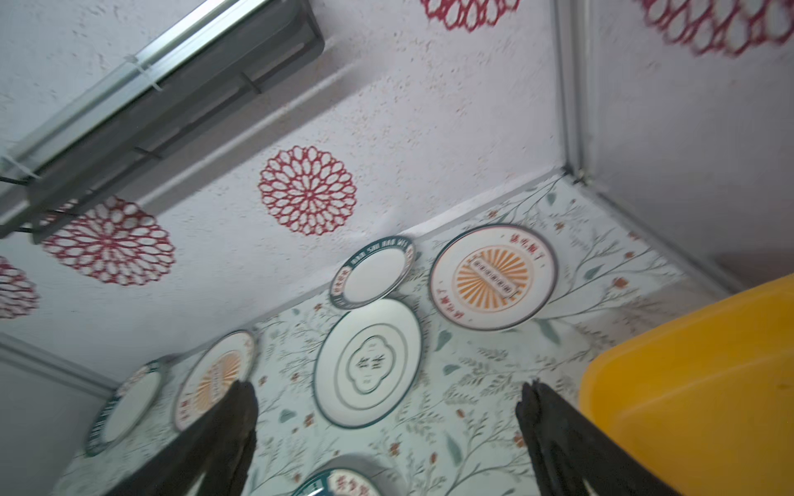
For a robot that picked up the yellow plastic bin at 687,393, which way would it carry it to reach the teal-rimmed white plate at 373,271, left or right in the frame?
left
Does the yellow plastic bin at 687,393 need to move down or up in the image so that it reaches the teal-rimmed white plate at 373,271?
up
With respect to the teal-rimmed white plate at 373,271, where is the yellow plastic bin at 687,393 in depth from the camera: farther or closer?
closer
